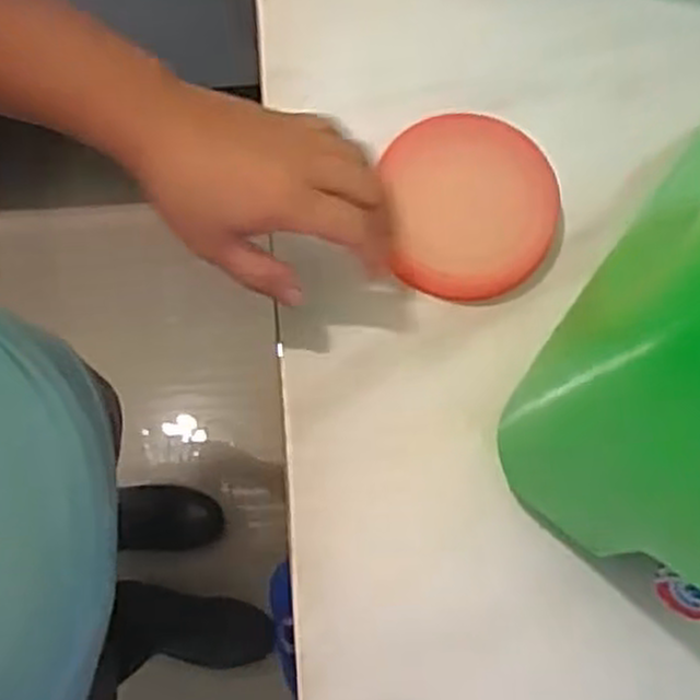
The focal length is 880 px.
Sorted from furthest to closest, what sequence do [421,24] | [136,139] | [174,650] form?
[174,650] → [421,24] → [136,139]

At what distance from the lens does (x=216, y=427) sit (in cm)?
176.0

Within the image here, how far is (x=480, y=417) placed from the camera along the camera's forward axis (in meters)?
0.55

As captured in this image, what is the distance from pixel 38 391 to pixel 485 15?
398 millimetres

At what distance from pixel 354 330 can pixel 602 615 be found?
222mm

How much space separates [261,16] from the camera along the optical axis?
623mm

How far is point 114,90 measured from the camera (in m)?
0.43

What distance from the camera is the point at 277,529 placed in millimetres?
1775

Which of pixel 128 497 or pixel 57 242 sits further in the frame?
pixel 57 242

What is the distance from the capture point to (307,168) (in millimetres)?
474

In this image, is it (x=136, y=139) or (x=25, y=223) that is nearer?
(x=136, y=139)

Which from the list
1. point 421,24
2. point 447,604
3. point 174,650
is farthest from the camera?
point 174,650

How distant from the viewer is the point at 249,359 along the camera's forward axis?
1754mm

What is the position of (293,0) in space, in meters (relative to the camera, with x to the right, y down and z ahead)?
(-0.041, -0.252, 0.621)

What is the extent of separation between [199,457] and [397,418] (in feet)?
4.18

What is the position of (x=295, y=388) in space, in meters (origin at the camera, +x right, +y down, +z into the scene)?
(-0.034, 0.024, 0.551)

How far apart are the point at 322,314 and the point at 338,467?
97 mm

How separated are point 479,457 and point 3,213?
120.5 cm

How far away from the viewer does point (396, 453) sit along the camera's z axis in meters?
0.55

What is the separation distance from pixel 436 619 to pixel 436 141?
294 mm

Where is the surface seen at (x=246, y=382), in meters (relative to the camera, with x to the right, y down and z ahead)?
(-0.209, 0.065, 1.764)

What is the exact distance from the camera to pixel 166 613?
1263 millimetres

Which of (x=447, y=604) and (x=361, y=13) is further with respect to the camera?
(x=361, y=13)
